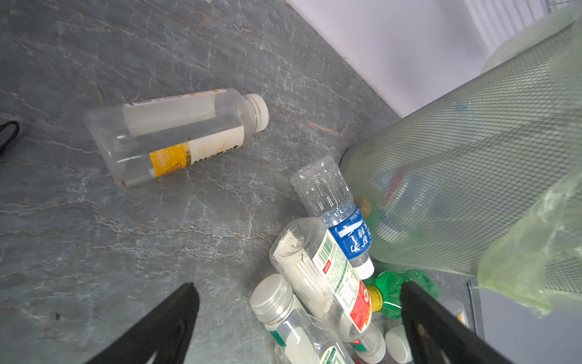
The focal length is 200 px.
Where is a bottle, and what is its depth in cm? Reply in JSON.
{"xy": [152, 137], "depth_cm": 15.5}
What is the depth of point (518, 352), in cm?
51.6
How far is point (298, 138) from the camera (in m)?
0.313
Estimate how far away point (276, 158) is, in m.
0.282
